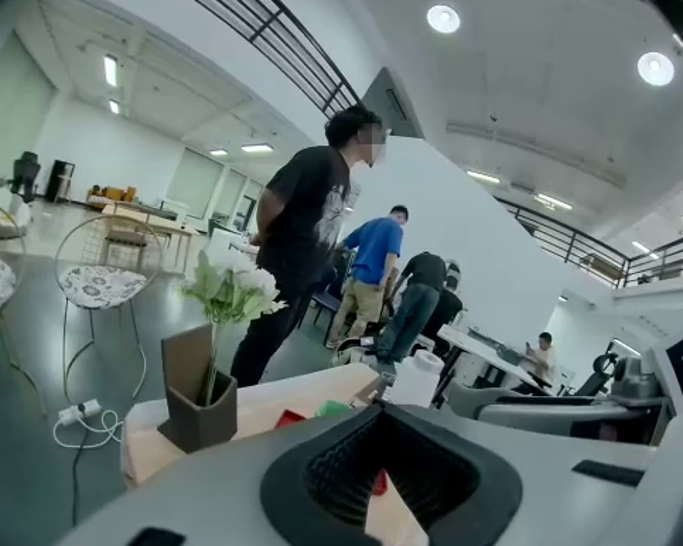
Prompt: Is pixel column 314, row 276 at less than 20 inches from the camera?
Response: no

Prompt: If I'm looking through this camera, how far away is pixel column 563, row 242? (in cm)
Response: about 316.2 centimetres

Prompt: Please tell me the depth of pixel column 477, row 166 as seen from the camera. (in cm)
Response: about 497.7 centimetres

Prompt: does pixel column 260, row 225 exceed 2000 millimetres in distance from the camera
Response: no

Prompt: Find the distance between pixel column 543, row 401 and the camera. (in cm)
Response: about 11.9 centimetres

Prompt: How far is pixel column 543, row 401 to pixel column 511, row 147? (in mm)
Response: about 7055 millimetres

